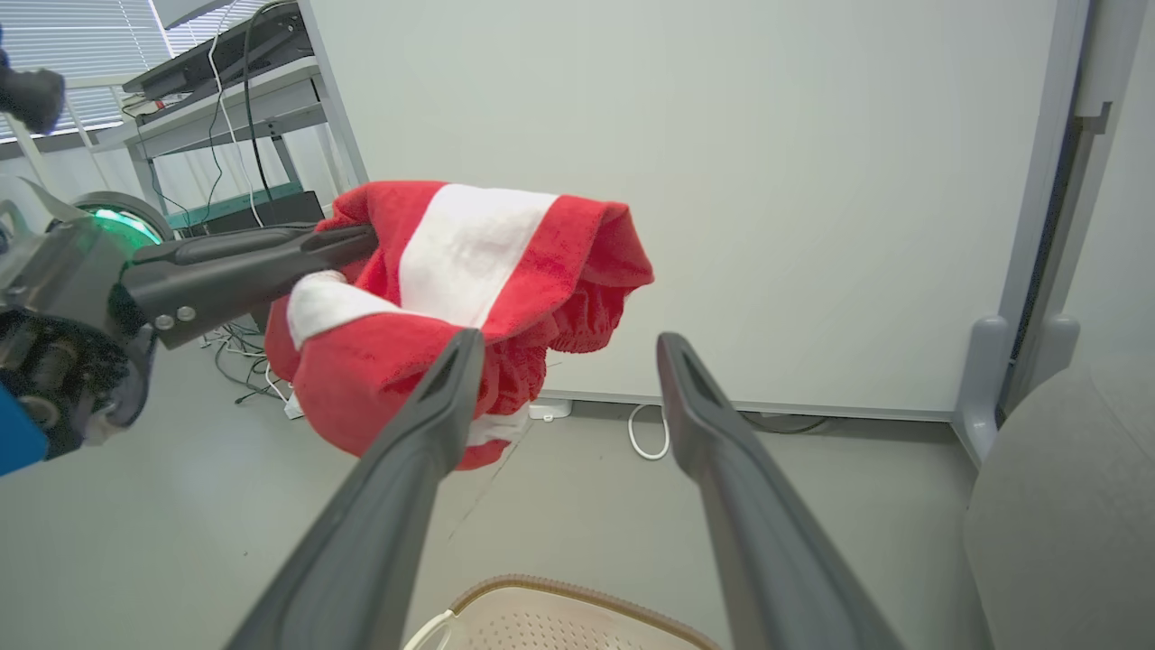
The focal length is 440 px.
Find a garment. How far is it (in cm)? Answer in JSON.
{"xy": [511, 263], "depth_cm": 13.2}
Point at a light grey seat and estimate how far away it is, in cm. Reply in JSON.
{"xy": [1060, 515], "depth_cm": 28.9}
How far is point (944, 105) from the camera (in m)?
0.486
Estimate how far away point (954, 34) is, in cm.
45.4
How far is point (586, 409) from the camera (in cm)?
94.4
